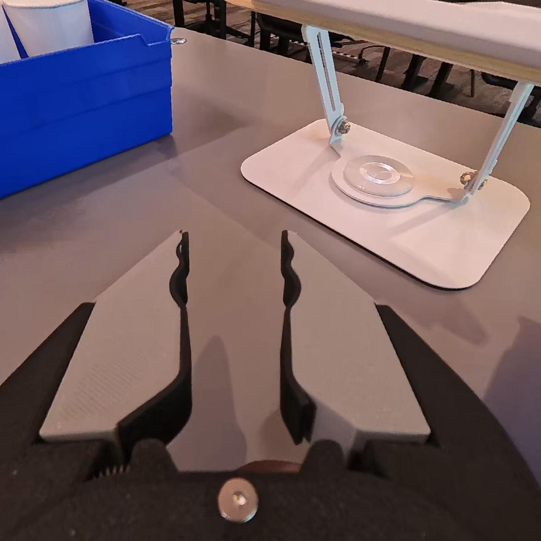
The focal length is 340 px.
what depth is the surface at (345, 17) at
[a] 9.3 cm
[b] 19.1 cm

[b]

Which has the larger distance to the camera, the surface at (180, 381) or the surface at (462, 363)?
[a] the surface at (180, 381)
[b] the surface at (462, 363)

[b]

Along the optical axis, what's the offset from the surface at (186, 55) to the surface at (343, 67)?
[a] 359.5 cm
[b] 208.5 cm
[c] 1069.4 cm
[d] 620.1 cm

[b]

Where along the depth axis is the surface at (410, 193), counting from the camera?
[a] 131.9 cm
[b] 31.4 cm
[c] 64.4 cm
[d] 15.3 cm

[b]

Where along the depth axis is the surface at (16, 37), counting from the camera?
[a] 64.5 cm
[b] 35.8 cm

[b]

If I drew a straight line from the surface at (343, 67) to the surface at (345, 17), how long would it be?
[a] 76.5 cm
[b] 39.6 cm
[c] 286.0 cm
[d] 147.9 cm

[c]

